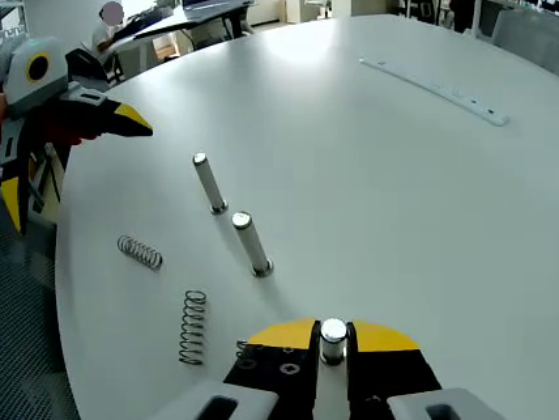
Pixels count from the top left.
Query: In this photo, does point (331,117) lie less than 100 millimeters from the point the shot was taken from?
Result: No.
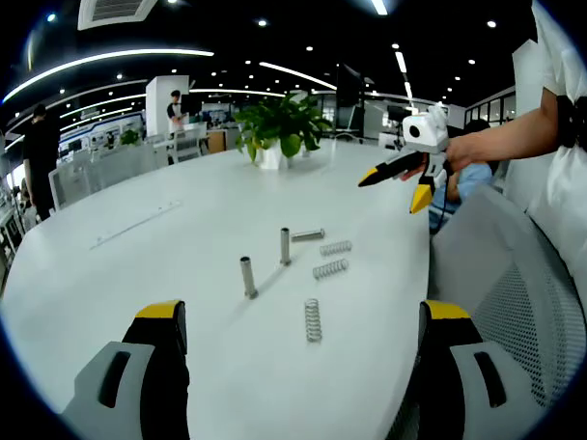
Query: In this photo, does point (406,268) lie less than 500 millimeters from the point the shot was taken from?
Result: Yes.
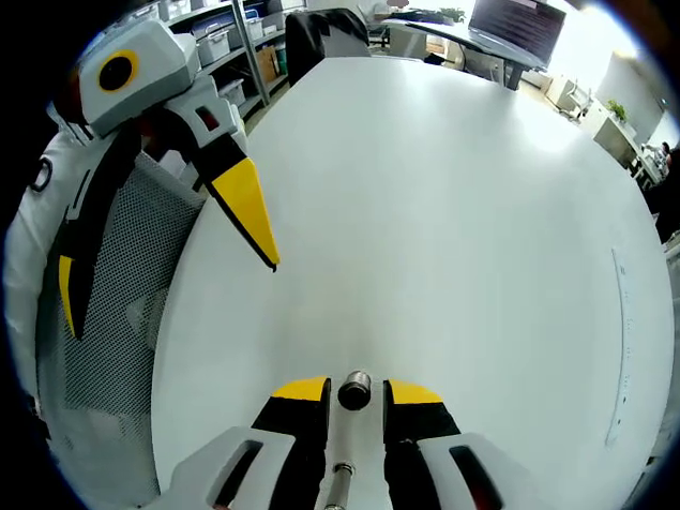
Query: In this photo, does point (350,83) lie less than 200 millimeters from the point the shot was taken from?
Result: No.
